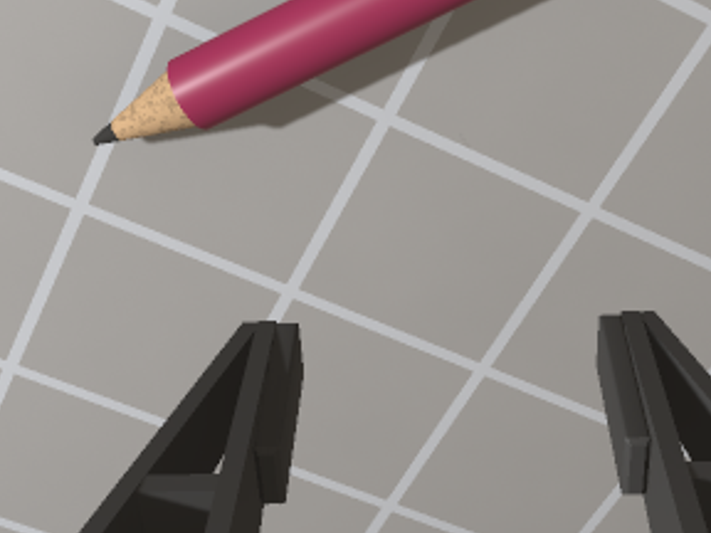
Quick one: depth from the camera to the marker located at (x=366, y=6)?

Approximately 23.6 cm.

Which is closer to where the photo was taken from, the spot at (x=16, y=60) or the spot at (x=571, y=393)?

It's the spot at (x=16, y=60).

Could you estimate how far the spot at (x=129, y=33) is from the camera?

The depth is 26.1 cm.

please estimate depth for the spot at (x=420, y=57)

26.1 cm or so.

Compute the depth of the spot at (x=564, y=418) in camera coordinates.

31.8 cm.

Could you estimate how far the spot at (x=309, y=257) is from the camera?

29.3 cm from the camera.

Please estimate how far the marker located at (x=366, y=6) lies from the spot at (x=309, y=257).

Straight line: 7.7 cm.

